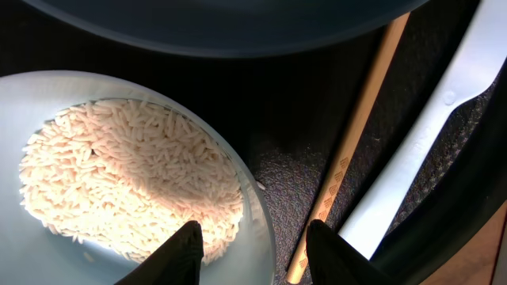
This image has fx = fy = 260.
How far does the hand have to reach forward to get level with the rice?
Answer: 2.3 cm
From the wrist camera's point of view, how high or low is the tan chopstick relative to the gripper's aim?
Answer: Up 0.9 cm
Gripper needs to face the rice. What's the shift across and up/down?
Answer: Left 5.4 cm, then up 1.1 cm
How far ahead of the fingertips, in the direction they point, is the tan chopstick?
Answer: 3.3 cm
